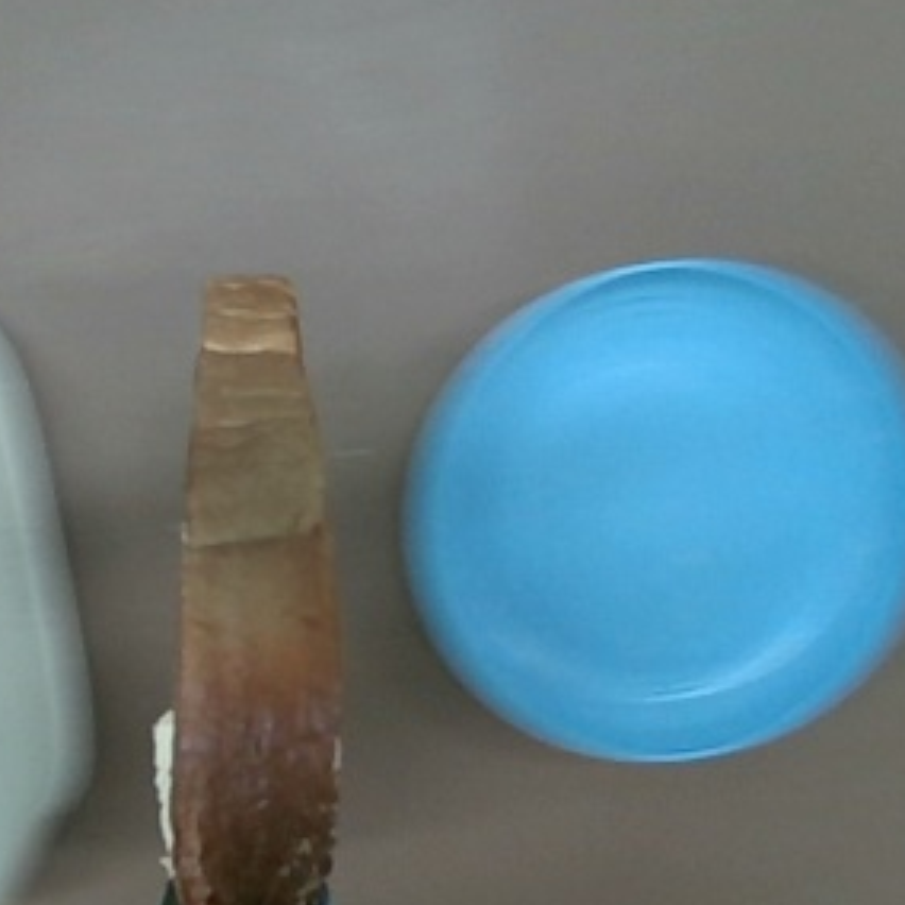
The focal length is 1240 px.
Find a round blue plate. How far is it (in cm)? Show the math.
Position in the image: (673, 476)
Edge pixels: (672, 262), (672, 760)
Apparent size = 760 - 262 = 498 px
Physical size ≈ 19.8 cm
Distance from the camera = focal length · physical size / apparent size = 1240 · 19.8 / 498 = 49.3 cm
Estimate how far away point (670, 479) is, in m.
0.490
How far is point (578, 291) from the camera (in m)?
0.458
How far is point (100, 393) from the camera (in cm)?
48.9
